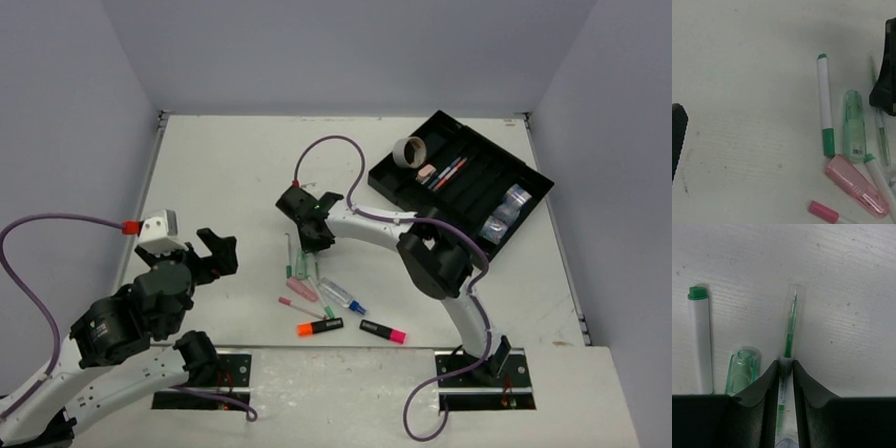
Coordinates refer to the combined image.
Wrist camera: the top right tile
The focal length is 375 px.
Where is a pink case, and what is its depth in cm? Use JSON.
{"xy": [855, 185], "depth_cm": 40.4}
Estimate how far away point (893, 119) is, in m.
0.46
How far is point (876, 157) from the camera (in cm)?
43.4
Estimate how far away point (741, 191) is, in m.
0.37
